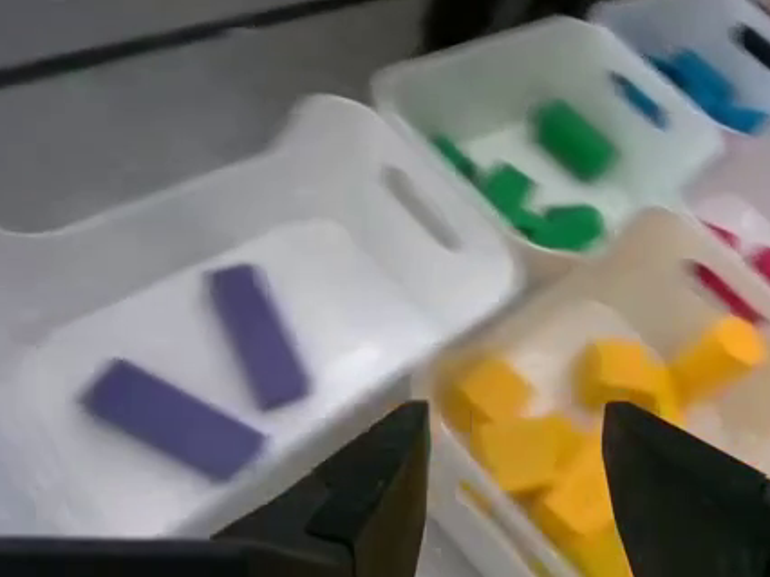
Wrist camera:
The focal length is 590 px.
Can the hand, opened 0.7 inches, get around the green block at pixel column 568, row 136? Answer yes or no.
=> No.
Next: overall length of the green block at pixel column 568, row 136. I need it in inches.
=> 2.6 inches.
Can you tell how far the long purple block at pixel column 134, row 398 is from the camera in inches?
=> 10.2 inches.
